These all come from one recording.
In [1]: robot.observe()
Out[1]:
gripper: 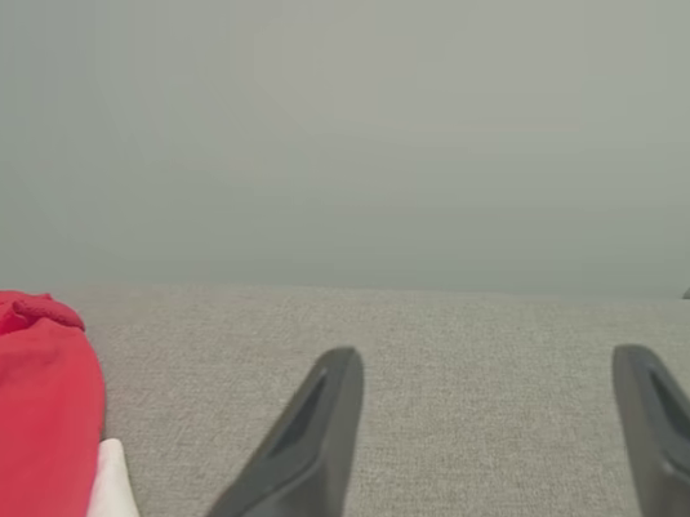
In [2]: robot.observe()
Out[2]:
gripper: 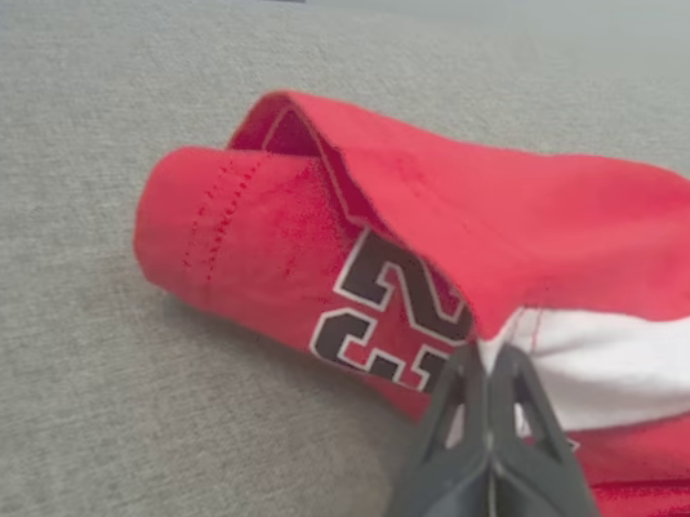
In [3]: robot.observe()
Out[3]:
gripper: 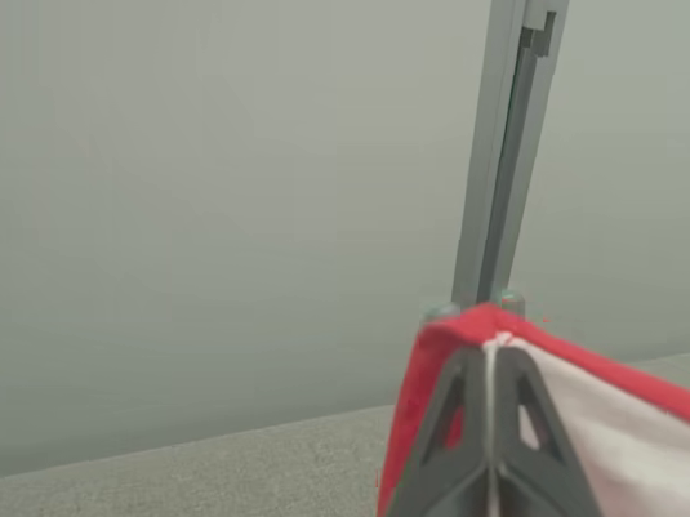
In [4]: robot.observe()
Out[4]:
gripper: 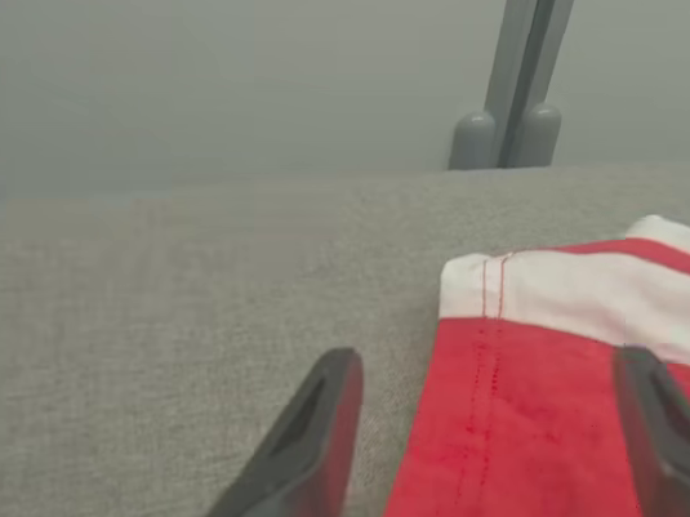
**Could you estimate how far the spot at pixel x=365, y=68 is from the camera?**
527 millimeters.

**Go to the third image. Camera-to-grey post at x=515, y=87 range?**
527 millimeters.

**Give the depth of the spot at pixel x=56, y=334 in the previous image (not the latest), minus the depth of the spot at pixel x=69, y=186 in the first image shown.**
-223 millimeters.

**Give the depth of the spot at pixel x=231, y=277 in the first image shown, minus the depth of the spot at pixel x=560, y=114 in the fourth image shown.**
152 millimeters.

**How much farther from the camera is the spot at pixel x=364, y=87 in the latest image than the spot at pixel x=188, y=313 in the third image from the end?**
362 millimeters.

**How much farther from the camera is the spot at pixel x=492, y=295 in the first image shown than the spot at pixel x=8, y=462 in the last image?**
251 millimeters.

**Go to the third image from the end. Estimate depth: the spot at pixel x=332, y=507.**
146 millimeters.

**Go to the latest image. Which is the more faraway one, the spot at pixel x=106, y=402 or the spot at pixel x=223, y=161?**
The spot at pixel x=223, y=161.

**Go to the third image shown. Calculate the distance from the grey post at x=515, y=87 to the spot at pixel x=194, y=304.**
315 millimeters.

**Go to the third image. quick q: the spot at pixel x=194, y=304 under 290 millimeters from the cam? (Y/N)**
N.

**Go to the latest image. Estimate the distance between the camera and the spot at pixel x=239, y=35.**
492 millimeters.

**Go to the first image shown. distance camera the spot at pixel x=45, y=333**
348 millimeters.

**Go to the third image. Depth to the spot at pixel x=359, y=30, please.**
468 millimeters.

